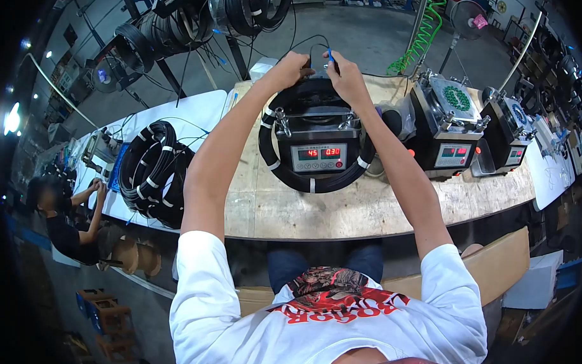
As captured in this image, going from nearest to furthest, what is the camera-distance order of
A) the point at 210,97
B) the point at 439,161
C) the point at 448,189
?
the point at 439,161 < the point at 448,189 < the point at 210,97

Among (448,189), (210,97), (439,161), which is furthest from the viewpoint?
(210,97)

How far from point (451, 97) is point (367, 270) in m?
0.634

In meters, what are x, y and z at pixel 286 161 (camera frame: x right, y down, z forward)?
(-0.011, -0.056, 0.546)

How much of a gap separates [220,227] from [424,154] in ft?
2.025

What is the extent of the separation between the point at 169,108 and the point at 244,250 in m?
1.084

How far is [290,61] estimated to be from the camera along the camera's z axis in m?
0.361

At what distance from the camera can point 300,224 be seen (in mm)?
625

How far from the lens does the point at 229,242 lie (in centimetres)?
128.9

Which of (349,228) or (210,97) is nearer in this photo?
(349,228)

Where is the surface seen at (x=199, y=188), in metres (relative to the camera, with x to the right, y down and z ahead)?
(-0.132, 0.011, 0.260)

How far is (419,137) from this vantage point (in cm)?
54.0

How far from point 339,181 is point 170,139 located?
533 millimetres

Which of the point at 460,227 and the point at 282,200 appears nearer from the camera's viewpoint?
the point at 282,200

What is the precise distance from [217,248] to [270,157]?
12.60 inches

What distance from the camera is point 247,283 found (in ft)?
4.569

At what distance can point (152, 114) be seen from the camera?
98.5 centimetres

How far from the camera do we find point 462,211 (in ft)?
1.745

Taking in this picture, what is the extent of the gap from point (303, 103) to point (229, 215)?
17.92 inches

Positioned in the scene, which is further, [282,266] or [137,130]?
[137,130]

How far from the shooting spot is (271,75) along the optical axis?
14.08 inches

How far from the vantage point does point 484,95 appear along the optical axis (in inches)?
25.01

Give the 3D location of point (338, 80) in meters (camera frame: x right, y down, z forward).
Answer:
(0.098, -0.211, 0.361)
